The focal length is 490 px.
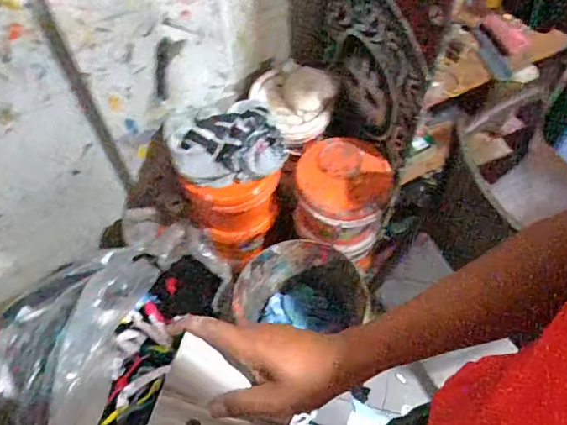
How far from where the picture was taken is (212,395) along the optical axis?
0.418m

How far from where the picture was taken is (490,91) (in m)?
1.102

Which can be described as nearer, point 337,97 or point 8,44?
point 8,44

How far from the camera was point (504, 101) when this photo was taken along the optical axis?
1.142 metres

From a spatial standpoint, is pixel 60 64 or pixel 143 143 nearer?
pixel 60 64

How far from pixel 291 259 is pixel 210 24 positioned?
0.560 metres

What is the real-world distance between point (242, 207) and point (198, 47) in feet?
1.177

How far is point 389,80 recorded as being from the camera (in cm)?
107.2

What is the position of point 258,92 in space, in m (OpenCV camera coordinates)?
(-0.058, -0.282, 1.173)

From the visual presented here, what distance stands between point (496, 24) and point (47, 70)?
948 mm

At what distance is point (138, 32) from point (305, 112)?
39.2cm

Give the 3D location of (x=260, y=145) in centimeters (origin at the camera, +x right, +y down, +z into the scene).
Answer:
(-4.8, -14.5, 108.3)

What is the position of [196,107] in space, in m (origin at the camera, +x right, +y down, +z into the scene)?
(-0.202, -0.246, 1.180)

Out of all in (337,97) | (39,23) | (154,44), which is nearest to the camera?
(39,23)

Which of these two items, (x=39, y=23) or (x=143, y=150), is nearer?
(x=39, y=23)

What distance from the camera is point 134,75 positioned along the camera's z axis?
1.062m

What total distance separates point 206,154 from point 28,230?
0.577m

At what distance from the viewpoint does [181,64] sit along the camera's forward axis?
108.9 centimetres

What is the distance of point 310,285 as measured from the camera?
4.564 feet

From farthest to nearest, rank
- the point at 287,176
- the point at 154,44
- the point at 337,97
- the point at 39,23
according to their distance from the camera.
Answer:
1. the point at 287,176
2. the point at 337,97
3. the point at 154,44
4. the point at 39,23

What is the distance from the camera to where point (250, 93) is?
3.879ft

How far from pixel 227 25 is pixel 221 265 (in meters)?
0.548

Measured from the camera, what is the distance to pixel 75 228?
1391 millimetres
